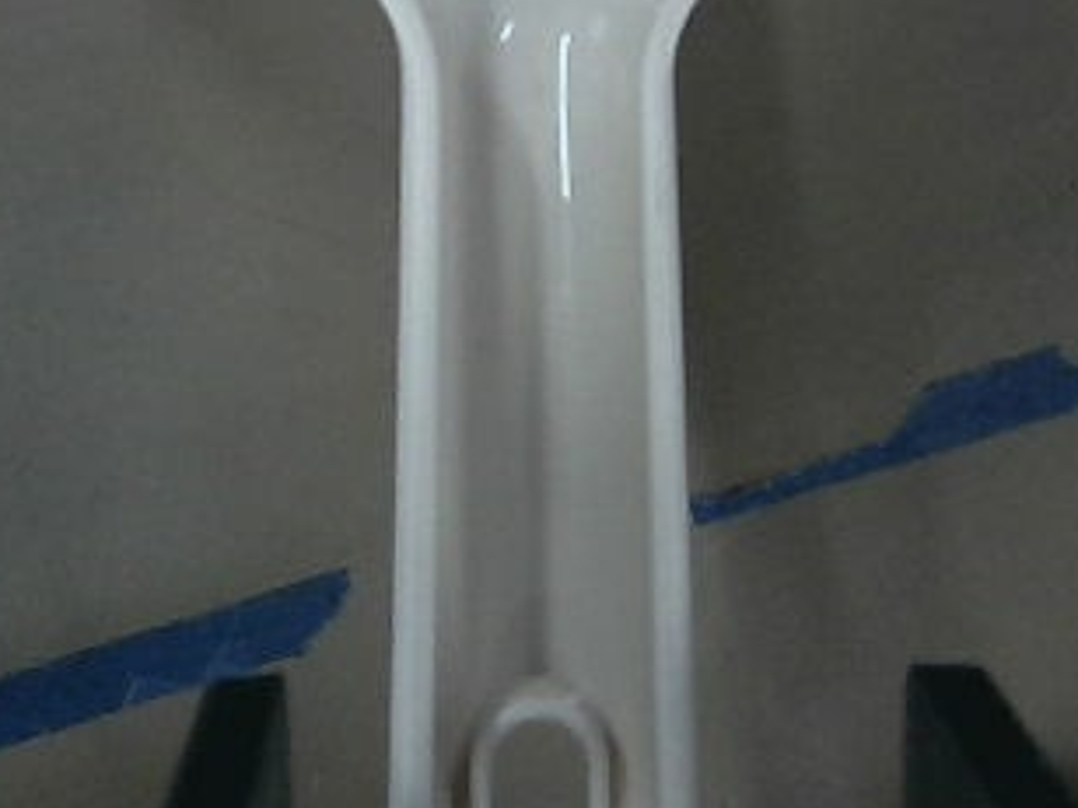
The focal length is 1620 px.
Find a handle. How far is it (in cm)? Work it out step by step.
Pixel: (540, 369)
Opposite edges: (400, 482), (684, 482)
Size in pixels = 684 − 400 = 284 px
True size ≈ 2.9 cm
Distance = focal length × true size / size in pixels = 1620 × 2.9 / 284 = 16.5 cm
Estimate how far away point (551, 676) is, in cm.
16.9
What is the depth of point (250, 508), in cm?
24.1
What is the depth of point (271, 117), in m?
0.243
